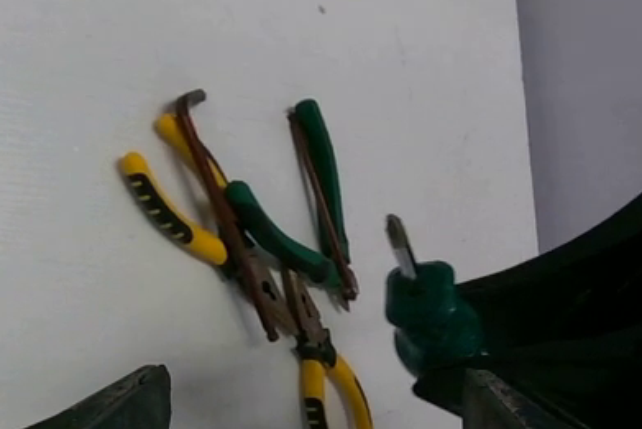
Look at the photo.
Operator: Which way would a fan aimed from the yellow-handled pliers at (x=158, y=206) at the green-handled pliers at (x=324, y=179) push the air, left or right as seen by the camera?
Robot: right
Operator: Name the side of the green-handled pliers at (x=324, y=179) where the yellow-handled pliers at (x=158, y=206) is, right or left.
Robot: left
